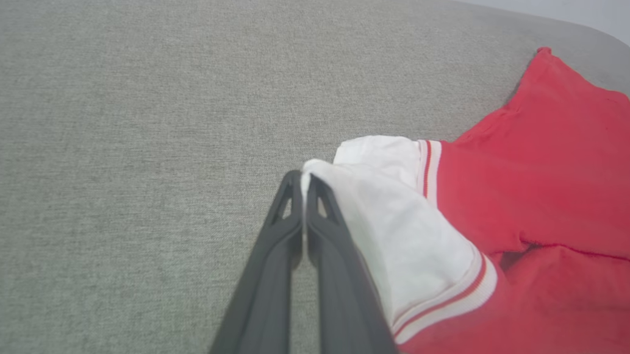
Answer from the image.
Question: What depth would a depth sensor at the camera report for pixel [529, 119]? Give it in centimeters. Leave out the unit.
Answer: 26.7

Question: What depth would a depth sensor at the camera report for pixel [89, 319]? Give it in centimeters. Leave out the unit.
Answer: 13.9

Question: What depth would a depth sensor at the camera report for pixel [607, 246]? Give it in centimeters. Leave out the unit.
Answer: 20.5

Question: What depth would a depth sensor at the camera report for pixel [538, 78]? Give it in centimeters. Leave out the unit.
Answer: 30.4

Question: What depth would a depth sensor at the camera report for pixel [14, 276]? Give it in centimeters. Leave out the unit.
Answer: 13.9

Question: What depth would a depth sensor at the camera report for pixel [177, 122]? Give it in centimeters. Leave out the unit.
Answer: 19.6

